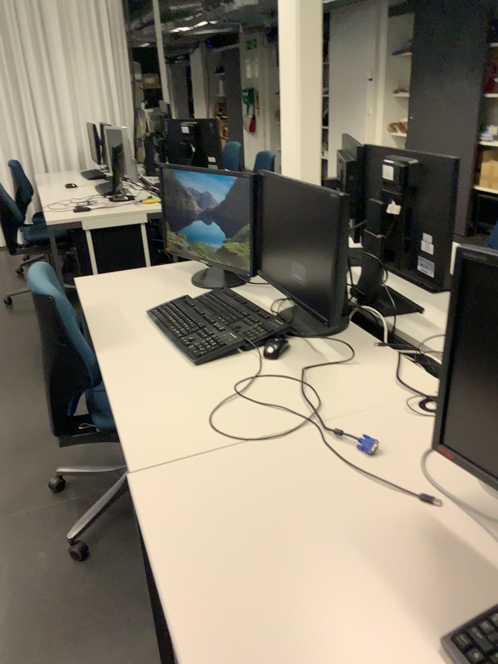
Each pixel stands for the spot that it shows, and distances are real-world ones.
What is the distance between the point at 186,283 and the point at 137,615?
116cm

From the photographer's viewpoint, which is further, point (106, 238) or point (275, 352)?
point (106, 238)

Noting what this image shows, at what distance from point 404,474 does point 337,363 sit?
0.47 meters

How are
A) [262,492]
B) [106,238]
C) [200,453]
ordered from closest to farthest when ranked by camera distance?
[262,492] → [200,453] → [106,238]

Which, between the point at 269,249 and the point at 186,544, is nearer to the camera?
the point at 186,544

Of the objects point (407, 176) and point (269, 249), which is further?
point (269, 249)

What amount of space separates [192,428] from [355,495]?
15.9 inches

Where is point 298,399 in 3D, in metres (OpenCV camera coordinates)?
(0.12, 0.18, 1.35)

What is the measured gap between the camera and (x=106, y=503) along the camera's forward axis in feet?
6.68

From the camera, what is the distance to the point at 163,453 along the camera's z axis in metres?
1.17

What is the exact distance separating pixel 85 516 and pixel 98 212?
2164mm

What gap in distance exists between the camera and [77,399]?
1893 mm

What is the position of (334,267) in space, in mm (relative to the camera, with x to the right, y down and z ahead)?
(225, -150, 1428)

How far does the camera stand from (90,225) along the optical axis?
11.5ft

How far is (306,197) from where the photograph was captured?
1.55m

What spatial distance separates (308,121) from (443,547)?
2.95m

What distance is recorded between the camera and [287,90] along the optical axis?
3.40 metres

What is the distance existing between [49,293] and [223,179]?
75cm

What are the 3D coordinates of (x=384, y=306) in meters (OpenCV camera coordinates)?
(0.46, -0.06, 1.85)

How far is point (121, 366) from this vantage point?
1.55 metres

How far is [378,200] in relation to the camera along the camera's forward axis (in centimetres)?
179

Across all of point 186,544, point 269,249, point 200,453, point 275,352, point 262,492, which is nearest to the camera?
point 186,544

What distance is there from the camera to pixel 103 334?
1756 mm
